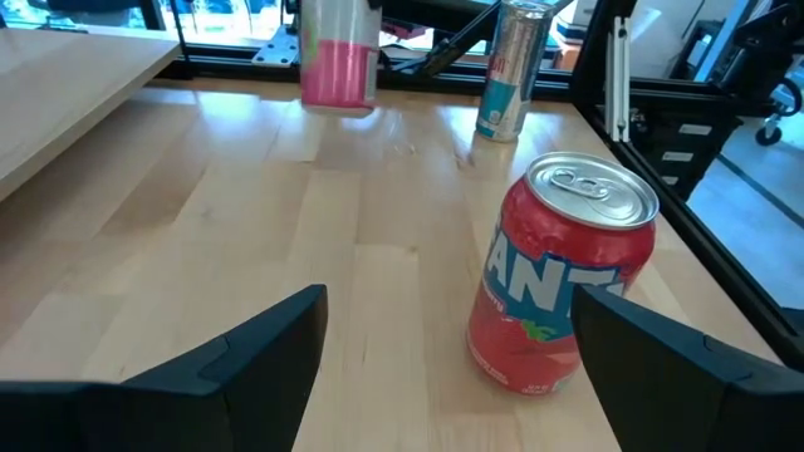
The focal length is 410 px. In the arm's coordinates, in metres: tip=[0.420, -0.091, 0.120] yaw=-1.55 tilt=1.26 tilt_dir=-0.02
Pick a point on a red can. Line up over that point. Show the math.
Red can: at (560, 283)
Going straight down, the gripper lands: below the picture
Offset right in the picture ≈ 0.056 m
Offset up in the picture ≈ 0.043 m
Picture right, in the arm's axes = (cos(yaw), sin(yaw)) = (cos(-1.55), sin(-1.55)) = (0.021, -1.000)
Picture up, in the arm's axes = (-sin(yaw), cos(yaw)) = (1.000, 0.021)
Move = offset right * picture right + offset up * picture up = 0.056 * (0.021, -1.000) + 0.043 * (1.000, 0.021) = (0.044, -0.055) m
Target = tip + move = (0.420, -0.091) + (0.044, -0.055) = (0.464, -0.146) m
Length of the move = sqrt(0.044^2 + (-0.055)^2) = 0.070 m
Lined up before moving (within 0.02 m)? 0.070 >= 0.02, so no
